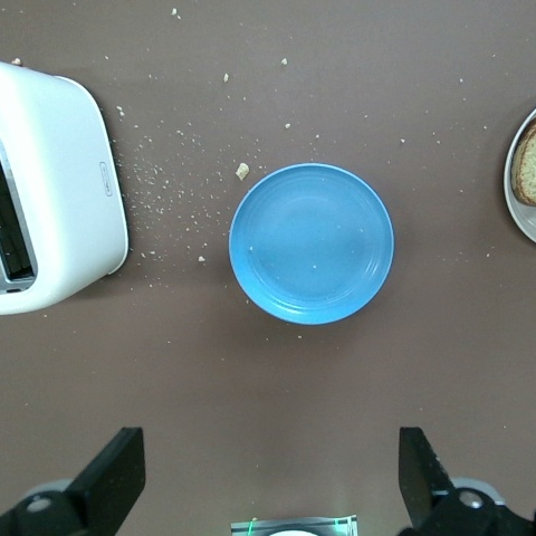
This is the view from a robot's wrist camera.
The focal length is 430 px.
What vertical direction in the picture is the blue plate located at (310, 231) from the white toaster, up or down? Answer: down
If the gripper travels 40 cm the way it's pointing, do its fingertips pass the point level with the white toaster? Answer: yes
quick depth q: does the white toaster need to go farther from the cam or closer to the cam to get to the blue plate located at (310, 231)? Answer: farther
